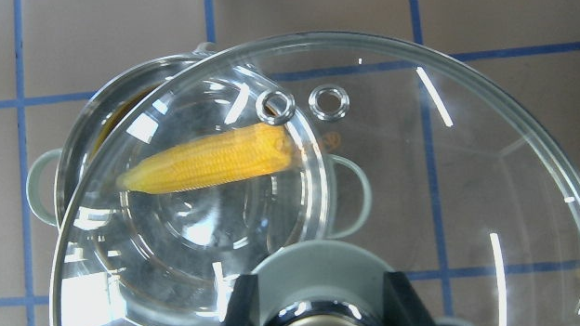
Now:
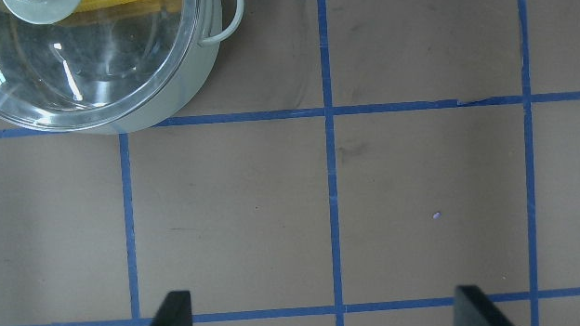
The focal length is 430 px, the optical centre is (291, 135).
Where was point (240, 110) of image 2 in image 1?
hidden
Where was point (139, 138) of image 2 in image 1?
hidden
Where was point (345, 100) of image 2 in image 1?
[462, 262]
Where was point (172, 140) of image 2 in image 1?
hidden
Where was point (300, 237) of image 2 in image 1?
out of view
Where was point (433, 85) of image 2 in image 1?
[559, 244]
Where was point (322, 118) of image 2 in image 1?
[438, 281]
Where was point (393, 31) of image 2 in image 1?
[510, 186]
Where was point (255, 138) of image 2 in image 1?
hidden
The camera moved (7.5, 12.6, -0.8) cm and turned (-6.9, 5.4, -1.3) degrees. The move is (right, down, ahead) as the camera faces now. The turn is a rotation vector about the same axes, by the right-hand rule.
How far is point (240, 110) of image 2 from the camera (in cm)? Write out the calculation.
Match in image 1: hidden, so can't triangulate
Depth by eye ≈ 50.6 cm
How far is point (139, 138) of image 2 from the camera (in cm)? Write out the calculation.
Match in image 1: hidden, so can't triangulate
Depth by eye ≈ 50.7 cm
